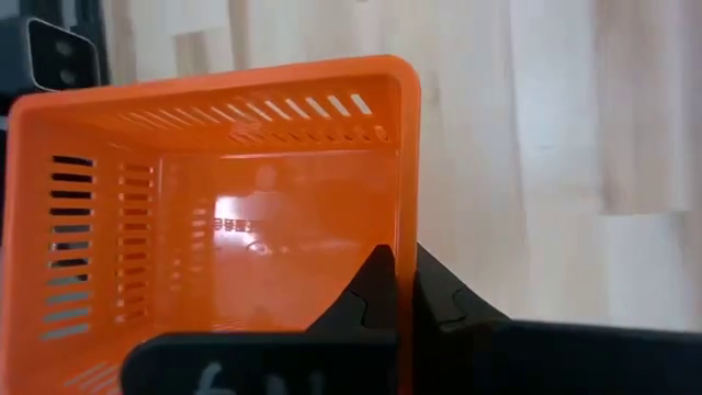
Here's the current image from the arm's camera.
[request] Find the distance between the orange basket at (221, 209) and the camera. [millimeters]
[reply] I'd estimate 180 mm.
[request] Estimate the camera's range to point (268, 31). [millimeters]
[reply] It's roughly 249 mm from the lens.
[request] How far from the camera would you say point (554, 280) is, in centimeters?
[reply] About 22.1 cm from the camera.
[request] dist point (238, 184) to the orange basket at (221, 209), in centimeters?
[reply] Best guess: 1.6 cm.
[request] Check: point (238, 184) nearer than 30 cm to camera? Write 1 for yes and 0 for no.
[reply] 1
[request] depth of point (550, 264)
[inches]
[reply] About 8.7 in.
